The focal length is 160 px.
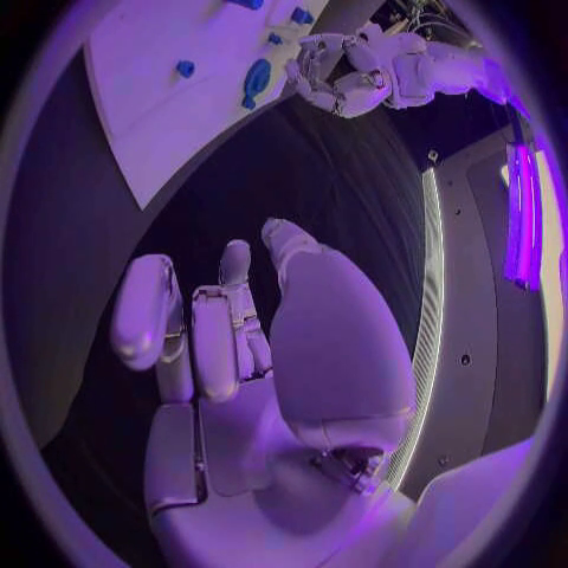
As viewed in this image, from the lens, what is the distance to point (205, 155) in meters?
0.242

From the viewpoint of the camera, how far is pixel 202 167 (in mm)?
255

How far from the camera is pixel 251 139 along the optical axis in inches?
12.09

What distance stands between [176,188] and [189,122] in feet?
0.363

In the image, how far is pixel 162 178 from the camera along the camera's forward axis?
17.1 cm

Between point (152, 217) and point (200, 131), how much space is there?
135mm

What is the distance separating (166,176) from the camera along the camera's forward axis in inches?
6.96

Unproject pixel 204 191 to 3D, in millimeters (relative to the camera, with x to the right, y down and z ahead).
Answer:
(-144, -140, 262)

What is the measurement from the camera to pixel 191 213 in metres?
0.252

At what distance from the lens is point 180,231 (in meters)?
0.243

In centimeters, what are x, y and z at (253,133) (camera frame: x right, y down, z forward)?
(-6.2, -28.6, 31.0)

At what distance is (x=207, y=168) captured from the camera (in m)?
0.261

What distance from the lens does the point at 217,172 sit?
10.75 inches

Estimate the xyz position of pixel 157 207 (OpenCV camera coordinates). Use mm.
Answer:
(-201, -100, 204)
